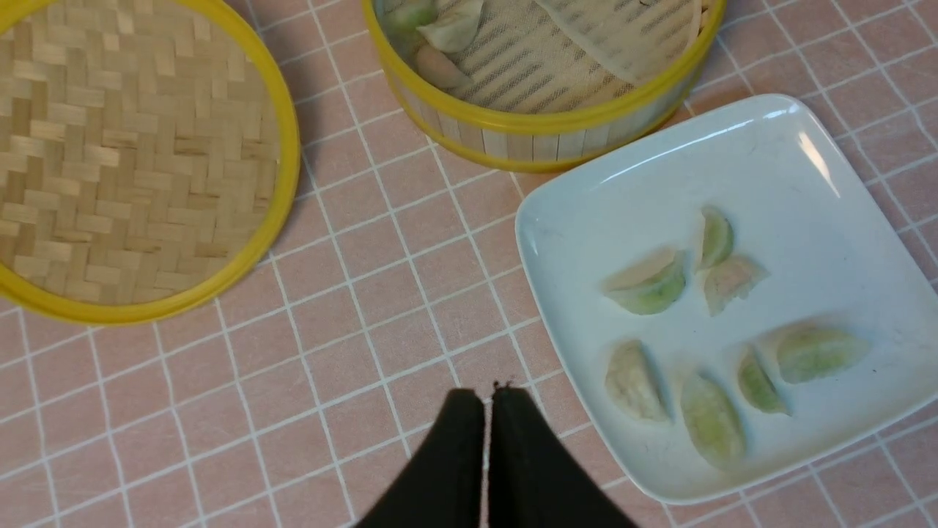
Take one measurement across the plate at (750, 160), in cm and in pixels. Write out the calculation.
Physical size ≈ 24.0 cm
Edge pixels: (661, 131), (808, 461)
Size in the image = sqrt((808 - 661)^2 + (461 - 131)^2) = 361 px
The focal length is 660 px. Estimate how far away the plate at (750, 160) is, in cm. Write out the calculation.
Distance = focal length * physical size / size in the image = 660 * 24.0 / 361 = 43.9 cm
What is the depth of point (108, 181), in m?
0.501
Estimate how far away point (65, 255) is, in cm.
48.6
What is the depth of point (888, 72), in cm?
50.2
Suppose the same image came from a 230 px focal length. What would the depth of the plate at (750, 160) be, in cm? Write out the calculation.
Distance = focal length * physical size / size in the image = 230 * 24.0 / 361 = 15.3 cm
